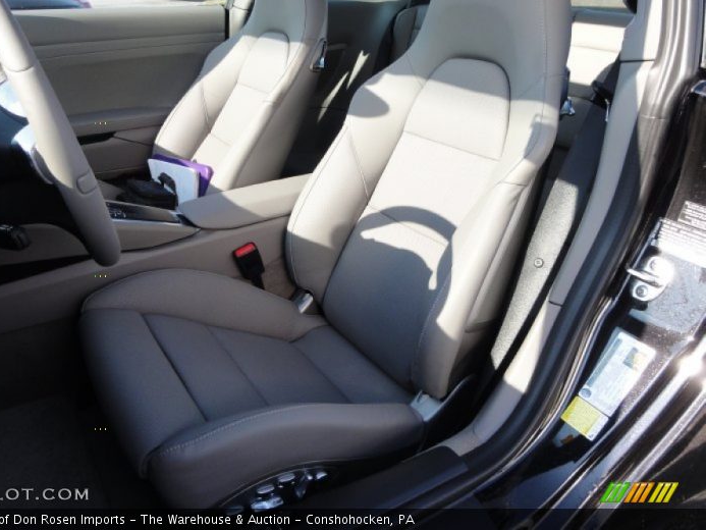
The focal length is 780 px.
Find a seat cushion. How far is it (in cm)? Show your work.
Pixel: (231, 385)
Opposite edges: (85, 342), (418, 437)
Apparent span = √((418 - 85)² + (437 - 342)²) = 346 px
True span ≈ 48.4 cm
Distance = focal length × true span / apparent span = 780 × 48.4 / 346 = 109.1 cm
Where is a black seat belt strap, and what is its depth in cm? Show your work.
Pixel: (550, 235)
Opposite edges: (483, 394), (617, 64)
Apparent span = √((617 - 483)² + (394 - 64)²) = 356 px
True span ≈ 48.6 cm
Distance = focal length × true span / apparent span = 780 × 48.6 / 356 = 106.5 cm
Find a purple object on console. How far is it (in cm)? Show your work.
Pixel: (191, 165)
Opposite edges: (155, 154), (210, 179)
Apparent span = √((210 - 155)² + (179 - 154)²) = 60 px
True span ≈ 13.1 cm
Distance = focal length × true span / apparent span = 780 × 13.1 / 60 = 170.3 cm
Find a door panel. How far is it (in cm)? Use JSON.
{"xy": [83, 66], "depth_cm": 190.9}
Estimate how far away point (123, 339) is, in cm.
110.2
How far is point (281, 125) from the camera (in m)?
1.644
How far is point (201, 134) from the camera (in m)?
1.818
